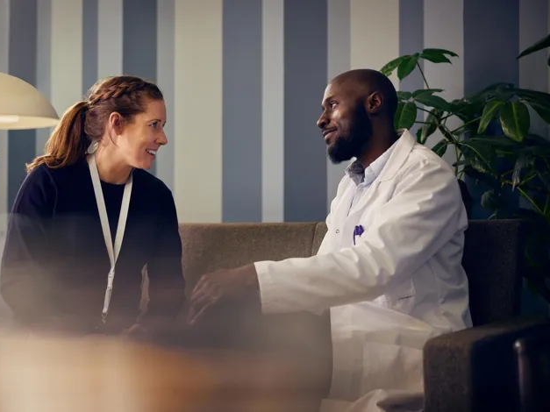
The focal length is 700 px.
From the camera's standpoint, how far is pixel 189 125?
3.36 meters

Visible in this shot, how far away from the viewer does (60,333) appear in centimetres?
162

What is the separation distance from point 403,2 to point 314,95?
551mm

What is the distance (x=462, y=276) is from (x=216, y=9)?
2.09 meters

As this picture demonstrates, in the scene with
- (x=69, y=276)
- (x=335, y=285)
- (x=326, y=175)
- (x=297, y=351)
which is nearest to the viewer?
(x=297, y=351)

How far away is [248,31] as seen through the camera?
3275 mm

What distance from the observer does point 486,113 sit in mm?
2303

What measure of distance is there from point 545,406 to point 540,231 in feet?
3.85

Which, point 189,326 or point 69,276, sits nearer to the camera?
point 189,326

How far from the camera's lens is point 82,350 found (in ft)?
4.26

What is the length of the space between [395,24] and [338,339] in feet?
5.95

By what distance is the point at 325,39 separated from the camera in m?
3.15

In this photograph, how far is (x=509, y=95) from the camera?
2.40m

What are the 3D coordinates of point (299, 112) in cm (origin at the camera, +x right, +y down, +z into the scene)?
(11, -42, 318)

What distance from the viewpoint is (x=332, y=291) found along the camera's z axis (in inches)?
59.6

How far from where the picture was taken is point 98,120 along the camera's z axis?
202 centimetres

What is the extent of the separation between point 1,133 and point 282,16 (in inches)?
61.5

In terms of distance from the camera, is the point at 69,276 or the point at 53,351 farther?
the point at 69,276

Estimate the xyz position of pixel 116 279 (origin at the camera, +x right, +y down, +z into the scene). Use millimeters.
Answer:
(-446, 206, 1969)

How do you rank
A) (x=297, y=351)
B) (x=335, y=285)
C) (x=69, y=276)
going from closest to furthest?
(x=297, y=351), (x=335, y=285), (x=69, y=276)

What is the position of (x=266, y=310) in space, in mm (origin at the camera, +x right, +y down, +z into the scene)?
(-19, 226, 1511)

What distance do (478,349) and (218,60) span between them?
7.86ft

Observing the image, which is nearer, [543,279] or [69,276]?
[69,276]
